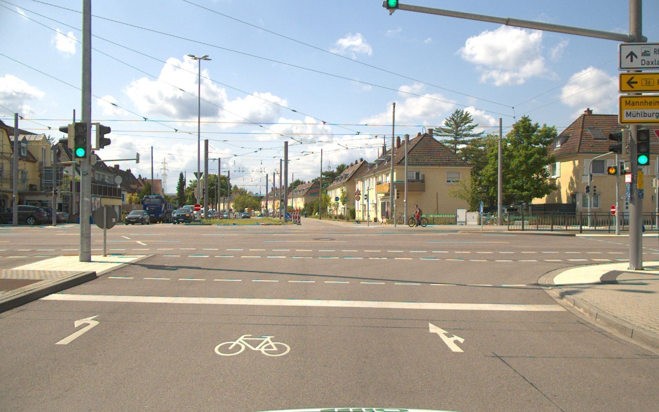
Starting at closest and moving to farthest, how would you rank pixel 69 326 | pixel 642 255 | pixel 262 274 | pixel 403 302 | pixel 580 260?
pixel 69 326
pixel 403 302
pixel 262 274
pixel 580 260
pixel 642 255

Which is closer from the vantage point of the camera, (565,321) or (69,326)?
(69,326)

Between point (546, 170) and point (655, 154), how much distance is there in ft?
32.8

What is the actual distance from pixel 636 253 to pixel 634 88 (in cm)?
622

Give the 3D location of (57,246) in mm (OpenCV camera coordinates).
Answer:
(-8999, 1346, 17965)

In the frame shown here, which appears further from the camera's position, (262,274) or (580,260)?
(580,260)

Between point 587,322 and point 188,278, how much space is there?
7.17 metres

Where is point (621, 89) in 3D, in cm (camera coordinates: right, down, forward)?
(669, -251, 1293)

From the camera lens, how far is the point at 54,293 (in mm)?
8817

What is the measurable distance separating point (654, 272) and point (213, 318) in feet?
33.1

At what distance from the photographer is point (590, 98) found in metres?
13.2

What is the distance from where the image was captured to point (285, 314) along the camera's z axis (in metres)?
7.78

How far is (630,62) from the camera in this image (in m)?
12.9

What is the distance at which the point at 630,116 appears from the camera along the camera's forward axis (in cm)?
1286

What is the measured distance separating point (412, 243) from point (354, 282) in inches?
340

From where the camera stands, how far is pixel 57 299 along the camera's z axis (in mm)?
8339

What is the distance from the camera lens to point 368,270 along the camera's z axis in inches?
503

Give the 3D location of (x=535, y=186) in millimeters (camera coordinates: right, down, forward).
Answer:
(17541, -1378, 48458)

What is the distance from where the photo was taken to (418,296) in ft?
31.3

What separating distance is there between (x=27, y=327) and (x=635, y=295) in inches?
354

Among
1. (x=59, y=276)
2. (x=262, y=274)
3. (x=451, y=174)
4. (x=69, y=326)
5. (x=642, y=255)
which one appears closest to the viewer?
(x=69, y=326)

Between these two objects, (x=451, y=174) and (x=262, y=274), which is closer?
(x=262, y=274)

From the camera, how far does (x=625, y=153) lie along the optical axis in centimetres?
4933
